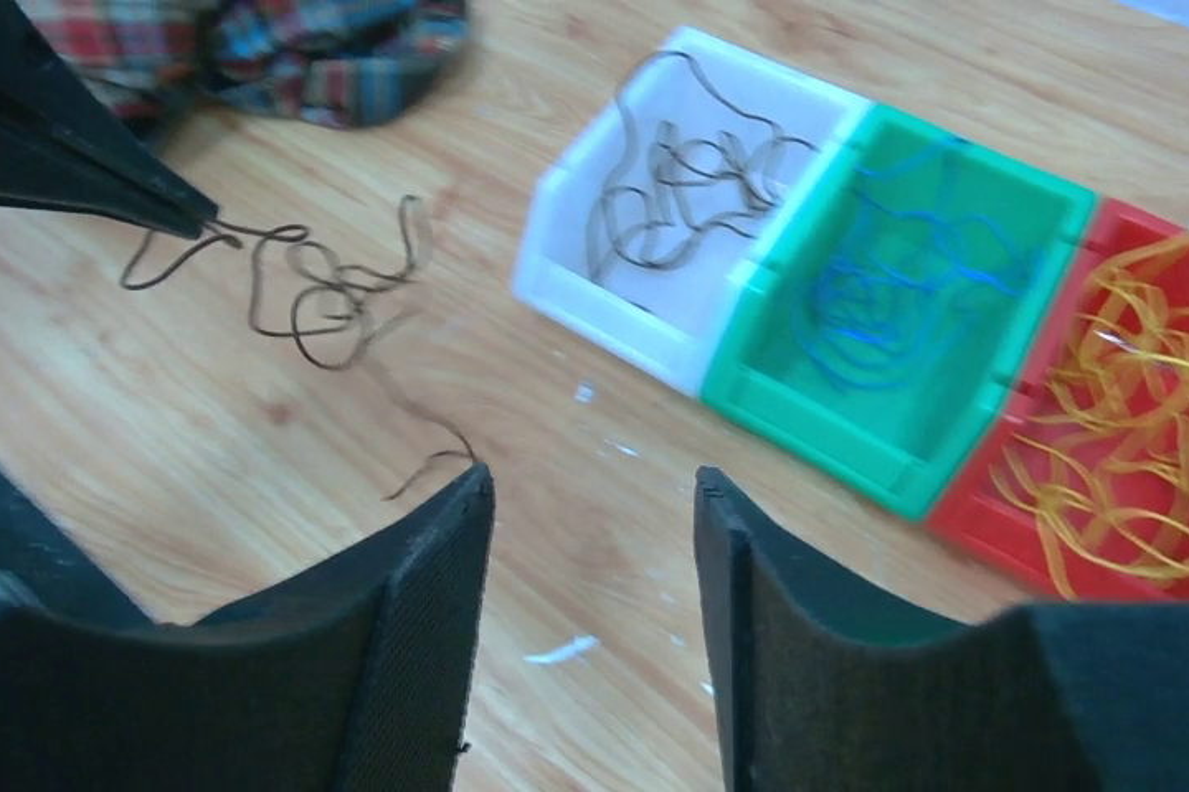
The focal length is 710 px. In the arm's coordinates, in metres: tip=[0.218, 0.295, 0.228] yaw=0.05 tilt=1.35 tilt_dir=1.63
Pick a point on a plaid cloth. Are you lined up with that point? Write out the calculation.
Plaid cloth: at (322, 61)
Going straight down, the gripper lands at: (631, 639)
Gap right in the picture ~ -0.201 m
Gap up in the picture ~ 0.362 m
Picture right, in the arm's axes = (cos(yaw), sin(yaw)) = (cos(0.05), sin(0.05)) = (0.999, 0.050)
Picture up, in the arm's axes = (-sin(yaw), cos(yaw)) = (-0.050, 0.999)
Move = gap right * picture right + gap up * picture up = -0.201 * (0.999, 0.050) + 0.362 * (-0.050, 0.999) = (-0.219, 0.352) m
New position = tip + move = (0.218, 0.295) + (-0.219, 0.352) = (-0.001, 0.647) m
Distance to move = sqrt((-0.219)**2 + 0.352**2) = 0.415 m
Lined up (within 0.02 m)? 0.415 >= 0.02, so no
